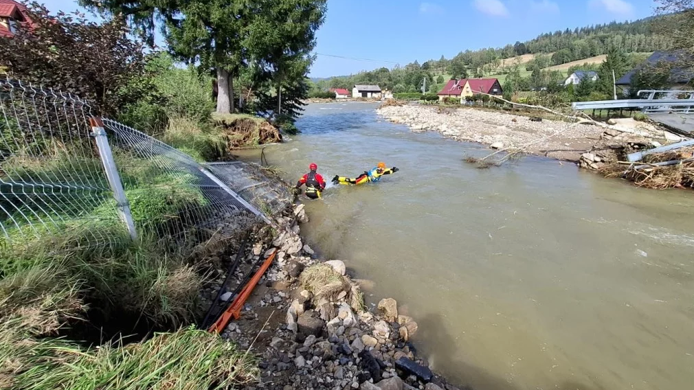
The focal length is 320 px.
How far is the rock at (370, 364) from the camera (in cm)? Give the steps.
Endpoints: (359, 353), (381, 378)
True size ≈ 29.4 cm
Size in pixels = √((381 − 359)² + (378 − 353)²) = 33 px
Distance = focal length × true size / size in pixels = 320 × 29.4 / 33 = 285.1 cm
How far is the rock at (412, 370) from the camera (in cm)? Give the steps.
Endpoints: (395, 360), (433, 377)
True size ≈ 38.0 cm
Size in pixels = √((433 − 395)² + (377 − 360)²) = 42 px
Distance = focal length × true size / size in pixels = 320 × 38.0 / 42 = 289.5 cm
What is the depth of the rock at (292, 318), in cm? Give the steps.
Endpoints: (292, 306), (291, 331)
True size ≈ 24.8 cm
Size in pixels = √((292 − 291)² + (331 − 306)²) = 25 px
Distance = focal length × true size / size in pixels = 320 × 24.8 / 25 = 317.4 cm
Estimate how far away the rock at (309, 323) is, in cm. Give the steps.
Endpoints: (296, 323), (325, 323)
True size ≈ 29.1 cm
Size in pixels = 325 − 296 = 29 px
Distance = focal length × true size / size in pixels = 320 × 29.1 / 29 = 321.1 cm
